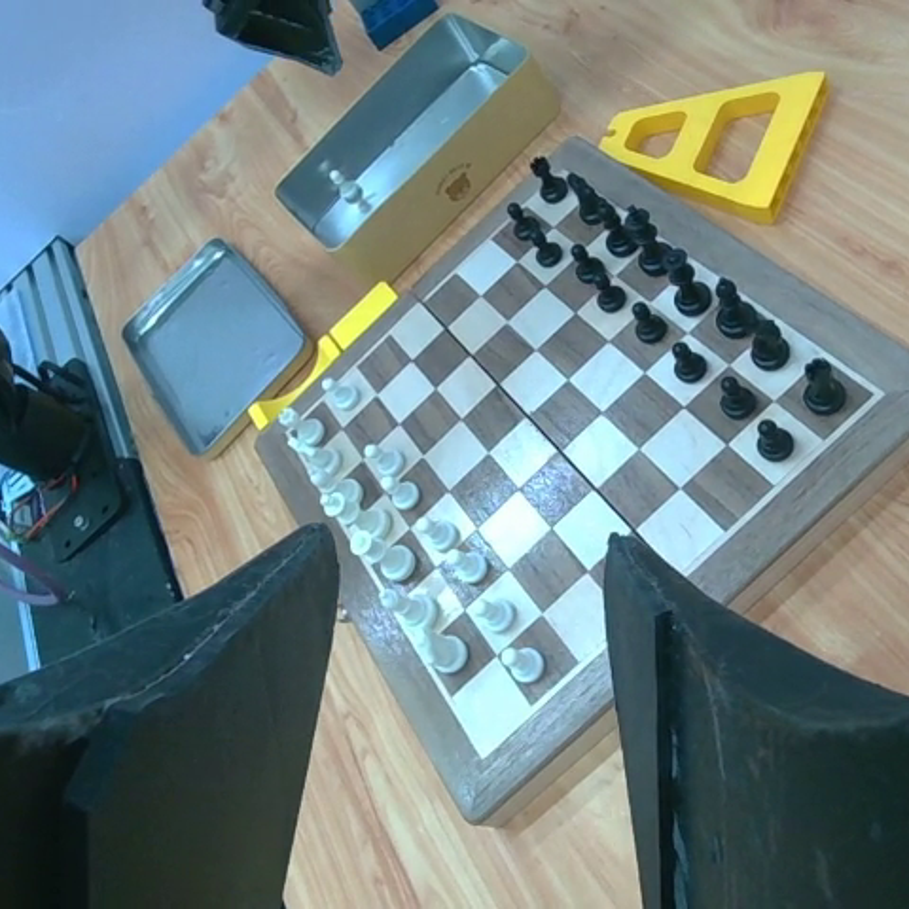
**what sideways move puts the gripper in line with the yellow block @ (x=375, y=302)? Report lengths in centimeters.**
7.7 cm left.

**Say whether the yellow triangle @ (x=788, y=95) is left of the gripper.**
No.

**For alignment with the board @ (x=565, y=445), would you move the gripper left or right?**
That's right.

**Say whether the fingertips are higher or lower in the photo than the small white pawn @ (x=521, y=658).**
The fingertips are higher in the photo.

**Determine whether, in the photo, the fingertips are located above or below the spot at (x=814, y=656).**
The fingertips appear above the spot at (x=814, y=656) in the photo.

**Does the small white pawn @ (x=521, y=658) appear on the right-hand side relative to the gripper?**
Yes.

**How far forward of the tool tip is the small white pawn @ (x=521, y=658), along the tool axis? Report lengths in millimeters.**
About 82 mm, forward only.

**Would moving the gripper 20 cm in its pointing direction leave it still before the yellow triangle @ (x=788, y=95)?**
Yes.

